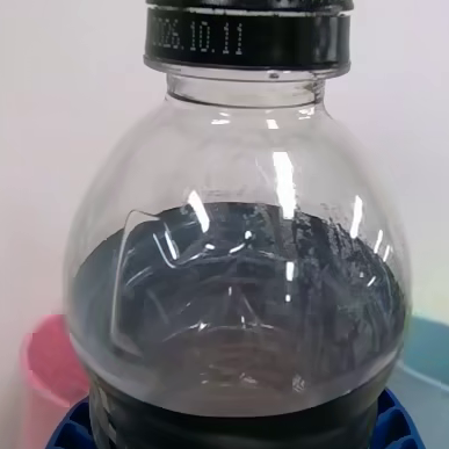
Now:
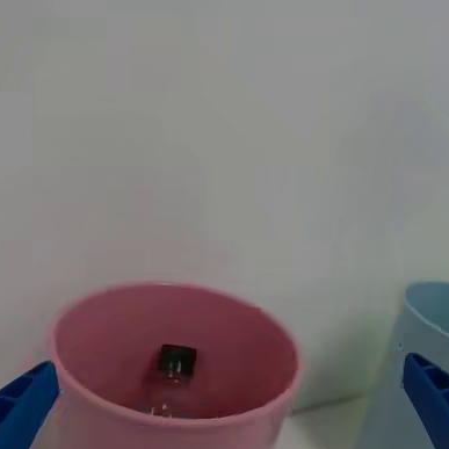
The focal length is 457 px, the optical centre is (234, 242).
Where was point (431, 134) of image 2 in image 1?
[407, 178]
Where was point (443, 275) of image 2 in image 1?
[424, 314]
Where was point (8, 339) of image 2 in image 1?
out of view
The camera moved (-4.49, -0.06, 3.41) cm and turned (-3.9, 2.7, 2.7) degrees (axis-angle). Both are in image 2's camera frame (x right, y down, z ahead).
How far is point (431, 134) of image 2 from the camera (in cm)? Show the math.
In image 1: (407, 178)
Lens distortion: small
Corrected for the turn = (407, 178) rotated by (3.9, -2.7, -2.7) degrees = (381, 140)
Shift in x = 381 - 431 = -50 px
Pixels from centre = 381 - 234 = 147 px
Depth = (focal length * move right - pixels from centre * move ahead) / shift = (457 * (-4.49) - 147 * 3.41) / (-50) = (-2051.93 - 501.27) / (-50) = -2553.2 / (-50) = 51.1 cm
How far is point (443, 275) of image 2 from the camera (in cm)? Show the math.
In image 1: (424, 314)
Lens distortion: small
Corrected for the turn = (424, 314) rotated by (3.9, -2.7, -2.7) degrees = (400, 273)
Shift in x = 400 - 443 = -43 px
Pixels from centre = 400 - 234 = 166 px
Depth = (focal length * move right - pixels from centre * move ahead) / shift = (457 * (-4.49) - 166 * 3.41) / (-43) = (-2051.93 - 566.06) / (-43) = -2617.99 / (-43) = 60.9 cm
